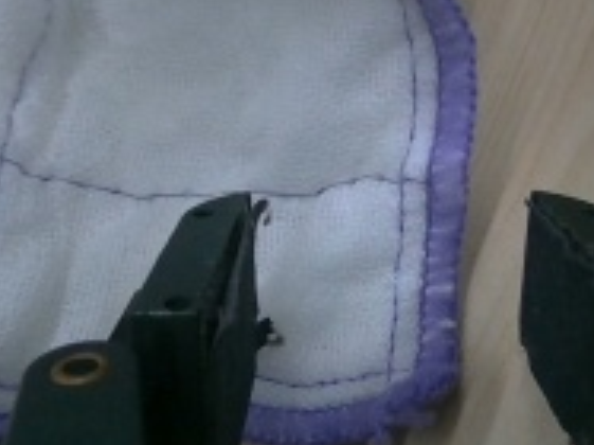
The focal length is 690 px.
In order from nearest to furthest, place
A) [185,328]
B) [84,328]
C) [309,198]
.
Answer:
[185,328] < [84,328] < [309,198]

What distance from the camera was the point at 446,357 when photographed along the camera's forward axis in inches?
4.48

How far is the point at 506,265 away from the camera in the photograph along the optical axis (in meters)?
0.124

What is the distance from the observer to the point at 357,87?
139mm

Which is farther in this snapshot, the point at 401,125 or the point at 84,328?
the point at 401,125

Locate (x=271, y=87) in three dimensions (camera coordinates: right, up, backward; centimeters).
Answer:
(-0.5, 2.8, -14.0)

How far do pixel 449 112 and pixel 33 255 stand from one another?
83mm

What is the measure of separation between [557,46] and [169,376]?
4.64 inches

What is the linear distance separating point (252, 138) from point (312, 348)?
4.4 centimetres

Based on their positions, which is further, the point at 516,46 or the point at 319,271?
the point at 516,46

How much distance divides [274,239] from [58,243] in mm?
39

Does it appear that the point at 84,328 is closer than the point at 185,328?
No

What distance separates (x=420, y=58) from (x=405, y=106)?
0.012m

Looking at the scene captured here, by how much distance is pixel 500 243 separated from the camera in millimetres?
126

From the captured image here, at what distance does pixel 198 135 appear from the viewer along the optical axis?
0.138m

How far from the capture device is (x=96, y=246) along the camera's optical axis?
128 millimetres

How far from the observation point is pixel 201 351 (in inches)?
2.70

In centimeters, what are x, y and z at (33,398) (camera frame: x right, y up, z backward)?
(-2.4, -1.6, -6.4)

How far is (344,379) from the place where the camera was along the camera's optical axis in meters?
0.115

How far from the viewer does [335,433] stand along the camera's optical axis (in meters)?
0.110

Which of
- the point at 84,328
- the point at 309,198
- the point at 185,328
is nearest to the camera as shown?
the point at 185,328

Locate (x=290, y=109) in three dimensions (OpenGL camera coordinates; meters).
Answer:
(-0.001, 0.023, -0.138)

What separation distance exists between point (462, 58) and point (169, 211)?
0.067 metres
